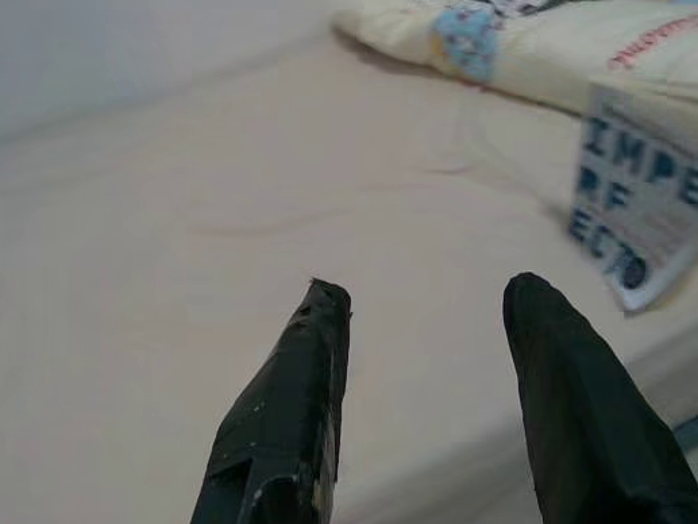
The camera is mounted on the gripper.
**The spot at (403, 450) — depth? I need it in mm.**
Roughly 493 mm.

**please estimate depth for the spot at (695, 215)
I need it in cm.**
Roughly 46.5 cm.

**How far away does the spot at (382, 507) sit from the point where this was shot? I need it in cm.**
Roughly 48.8 cm.

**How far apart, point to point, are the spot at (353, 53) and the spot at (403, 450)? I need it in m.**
Roughly 0.783 m.

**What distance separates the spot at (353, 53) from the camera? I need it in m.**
Roughly 1.033 m.

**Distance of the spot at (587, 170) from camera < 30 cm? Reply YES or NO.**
NO.

